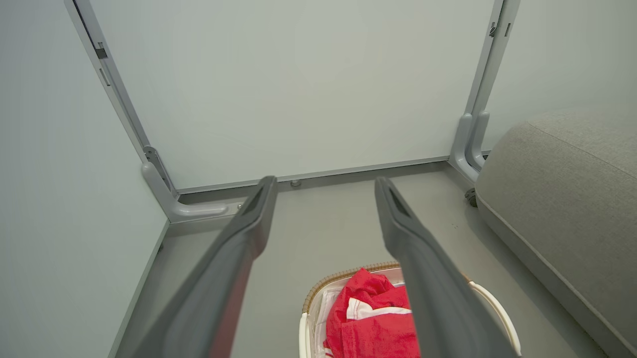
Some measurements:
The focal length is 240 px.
Prompt: From the camera's point of view, is the clothing at pixel column 371, row 318 more than 70 cm away?
a: No
b: Yes
Response: a: No

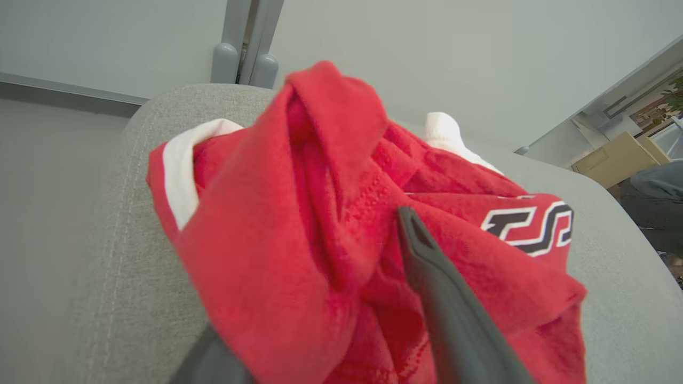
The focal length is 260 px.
Prompt: From the camera's point of view, is the spot at column 359, row 32 more than 100 cm away?
a: No
b: Yes
Response: a: No

